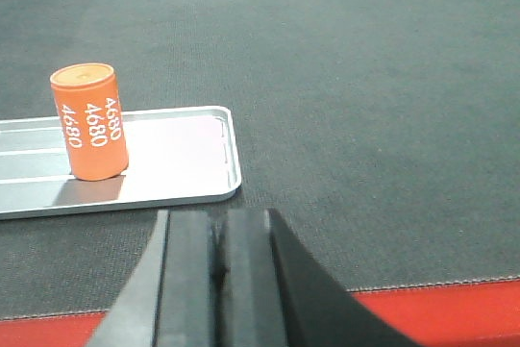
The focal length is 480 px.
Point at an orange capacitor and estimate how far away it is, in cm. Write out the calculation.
Position in the image: (85, 87)
Endpoints: (79, 64), (106, 177)
Size in the image = sqrt((106 - 79)^2 + (177 - 64)^2) = 116 px
Actual size ≈ 8.9 cm
Depth = focal length * actual size / size in the image = 480 * 8.9 / 116 = 36.8 cm
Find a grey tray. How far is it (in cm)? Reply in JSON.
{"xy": [8, 172], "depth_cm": 38.7}
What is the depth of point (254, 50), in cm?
62.2
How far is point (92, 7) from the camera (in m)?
0.867
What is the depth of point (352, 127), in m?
0.428
